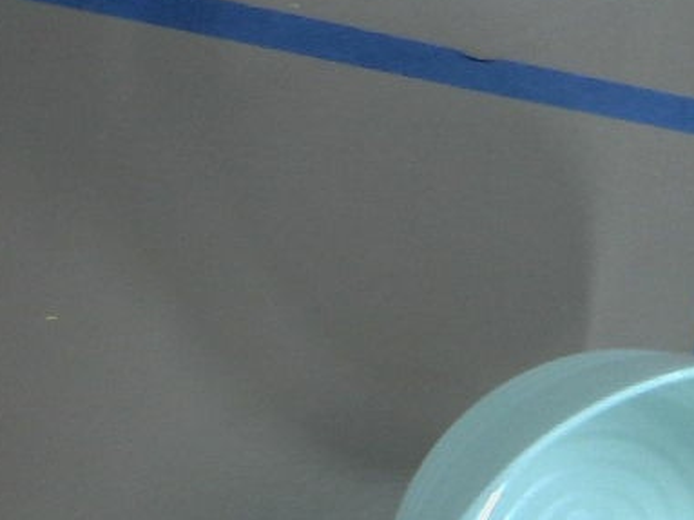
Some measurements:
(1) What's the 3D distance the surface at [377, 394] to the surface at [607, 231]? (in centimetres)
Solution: 8.5 cm
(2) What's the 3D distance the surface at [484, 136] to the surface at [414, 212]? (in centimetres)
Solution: 3.0 cm
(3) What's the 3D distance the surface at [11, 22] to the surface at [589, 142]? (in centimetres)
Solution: 16.4 cm
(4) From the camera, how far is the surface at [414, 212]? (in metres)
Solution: 0.244 m
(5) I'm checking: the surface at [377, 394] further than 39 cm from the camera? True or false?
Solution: False
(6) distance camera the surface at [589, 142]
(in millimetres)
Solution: 247 mm
